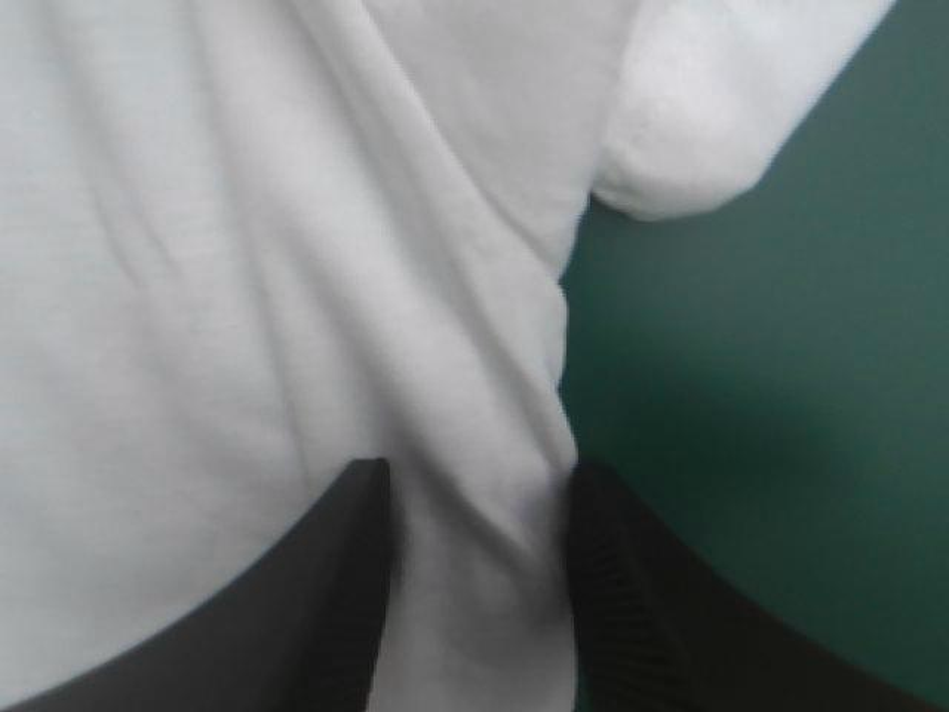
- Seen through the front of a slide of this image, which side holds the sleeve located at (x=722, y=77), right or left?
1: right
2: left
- 1
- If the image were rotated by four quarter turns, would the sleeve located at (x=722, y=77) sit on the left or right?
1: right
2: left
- 1
